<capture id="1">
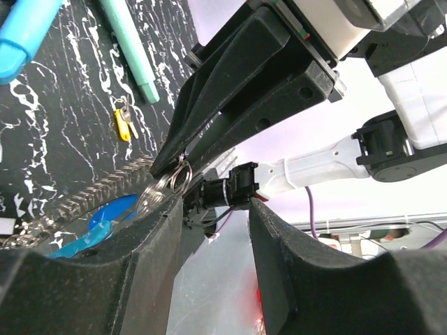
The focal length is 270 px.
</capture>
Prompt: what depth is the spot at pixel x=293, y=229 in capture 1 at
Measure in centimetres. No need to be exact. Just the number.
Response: 10

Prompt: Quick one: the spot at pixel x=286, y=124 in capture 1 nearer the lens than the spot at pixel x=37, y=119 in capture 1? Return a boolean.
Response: False

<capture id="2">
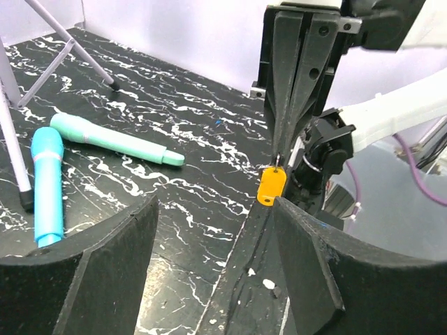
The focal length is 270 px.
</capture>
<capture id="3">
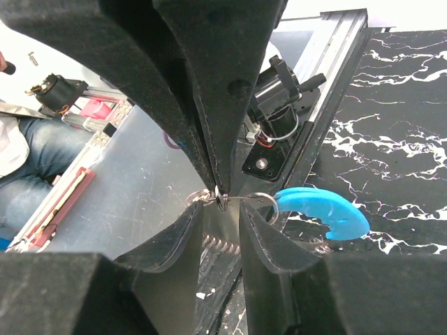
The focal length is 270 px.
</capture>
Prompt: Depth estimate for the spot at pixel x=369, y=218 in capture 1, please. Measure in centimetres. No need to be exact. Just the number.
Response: 80

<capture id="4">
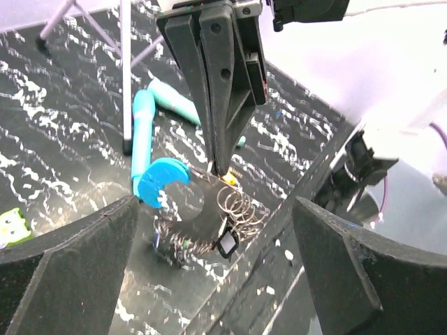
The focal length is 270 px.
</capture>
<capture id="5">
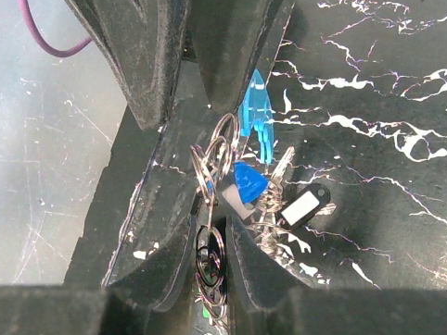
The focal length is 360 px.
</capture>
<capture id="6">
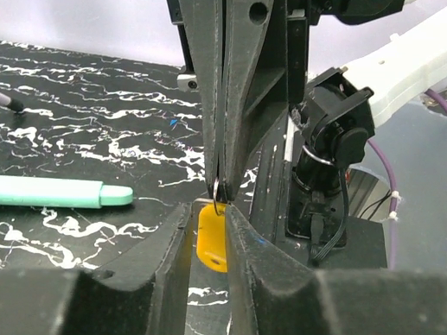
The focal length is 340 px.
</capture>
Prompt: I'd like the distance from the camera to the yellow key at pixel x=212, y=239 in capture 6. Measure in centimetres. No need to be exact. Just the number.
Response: 17

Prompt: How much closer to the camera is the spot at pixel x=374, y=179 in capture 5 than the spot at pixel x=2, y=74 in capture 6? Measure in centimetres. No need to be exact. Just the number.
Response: 32

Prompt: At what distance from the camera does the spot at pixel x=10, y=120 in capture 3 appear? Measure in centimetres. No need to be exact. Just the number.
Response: 85

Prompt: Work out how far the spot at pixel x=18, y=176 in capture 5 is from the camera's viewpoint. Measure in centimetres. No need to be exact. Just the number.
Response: 45

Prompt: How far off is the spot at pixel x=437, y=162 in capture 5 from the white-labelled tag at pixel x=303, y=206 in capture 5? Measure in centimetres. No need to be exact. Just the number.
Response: 10

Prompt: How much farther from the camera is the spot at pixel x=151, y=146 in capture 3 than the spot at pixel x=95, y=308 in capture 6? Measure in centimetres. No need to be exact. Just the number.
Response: 59

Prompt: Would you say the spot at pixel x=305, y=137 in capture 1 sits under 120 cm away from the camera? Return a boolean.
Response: True

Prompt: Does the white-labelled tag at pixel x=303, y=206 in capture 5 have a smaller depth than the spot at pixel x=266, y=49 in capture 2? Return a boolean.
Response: False

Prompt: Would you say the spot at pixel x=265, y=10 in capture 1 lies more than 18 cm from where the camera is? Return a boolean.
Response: False

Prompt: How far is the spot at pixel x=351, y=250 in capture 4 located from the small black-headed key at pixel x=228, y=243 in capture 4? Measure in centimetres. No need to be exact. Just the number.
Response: 19

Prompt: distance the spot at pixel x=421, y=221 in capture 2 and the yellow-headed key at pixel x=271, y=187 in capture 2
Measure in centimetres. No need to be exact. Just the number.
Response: 45

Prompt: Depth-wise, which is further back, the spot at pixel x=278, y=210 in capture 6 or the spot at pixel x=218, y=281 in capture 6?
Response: spot at pixel x=278, y=210 in capture 6

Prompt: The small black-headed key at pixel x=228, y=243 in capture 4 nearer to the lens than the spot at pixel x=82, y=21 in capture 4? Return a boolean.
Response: True

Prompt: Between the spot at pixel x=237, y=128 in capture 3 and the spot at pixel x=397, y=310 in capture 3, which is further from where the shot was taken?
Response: spot at pixel x=237, y=128 in capture 3

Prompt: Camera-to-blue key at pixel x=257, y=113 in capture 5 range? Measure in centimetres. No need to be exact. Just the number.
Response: 19

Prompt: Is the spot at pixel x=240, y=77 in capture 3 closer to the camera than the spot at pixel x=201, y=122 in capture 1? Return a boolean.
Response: True

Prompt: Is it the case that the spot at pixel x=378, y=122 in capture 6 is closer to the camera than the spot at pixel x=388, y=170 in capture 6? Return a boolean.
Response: True

